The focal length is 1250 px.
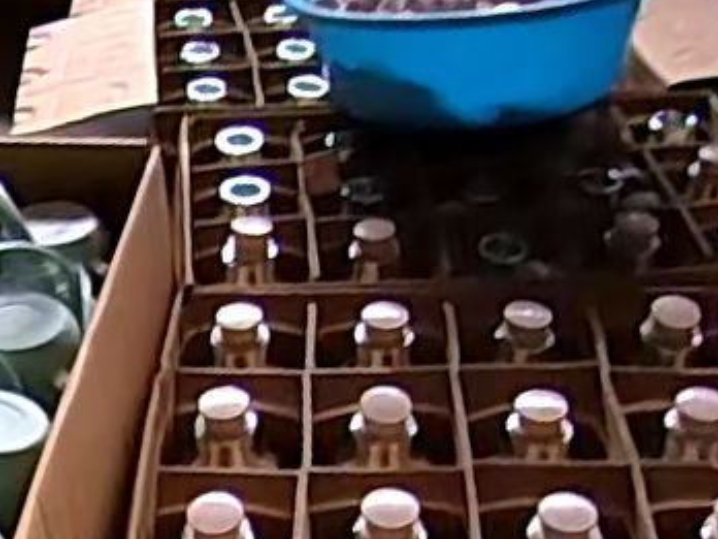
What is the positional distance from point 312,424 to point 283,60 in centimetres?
67.6

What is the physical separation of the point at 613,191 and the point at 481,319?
312 millimetres

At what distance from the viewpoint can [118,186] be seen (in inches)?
41.50

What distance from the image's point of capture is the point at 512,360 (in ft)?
3.431

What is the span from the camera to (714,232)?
1.226m

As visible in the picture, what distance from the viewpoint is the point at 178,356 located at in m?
1.036

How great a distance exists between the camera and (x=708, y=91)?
4.801ft

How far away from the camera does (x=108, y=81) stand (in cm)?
144.0

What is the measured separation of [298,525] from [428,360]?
0.763 feet

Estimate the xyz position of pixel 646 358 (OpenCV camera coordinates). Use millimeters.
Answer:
(237, 74, 1069)

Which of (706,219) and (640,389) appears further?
(706,219)

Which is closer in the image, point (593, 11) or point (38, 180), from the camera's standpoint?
point (38, 180)

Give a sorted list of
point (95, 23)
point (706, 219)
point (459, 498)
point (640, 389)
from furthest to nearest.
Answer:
point (95, 23), point (706, 219), point (640, 389), point (459, 498)

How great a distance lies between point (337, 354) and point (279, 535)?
8.32 inches

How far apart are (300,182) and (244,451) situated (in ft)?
1.262

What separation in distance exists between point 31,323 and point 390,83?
1.619ft

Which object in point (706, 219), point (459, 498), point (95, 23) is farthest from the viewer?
point (95, 23)

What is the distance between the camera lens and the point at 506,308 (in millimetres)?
1063

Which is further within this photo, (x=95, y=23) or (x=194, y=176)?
(x=95, y=23)

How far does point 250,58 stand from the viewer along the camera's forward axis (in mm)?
1535

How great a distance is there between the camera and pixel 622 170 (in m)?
1.322

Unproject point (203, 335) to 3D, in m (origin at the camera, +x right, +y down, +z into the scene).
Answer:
(-0.132, 0.056, 1.057)

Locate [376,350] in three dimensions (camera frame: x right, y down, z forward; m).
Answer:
(0.014, 0.067, 1.050)
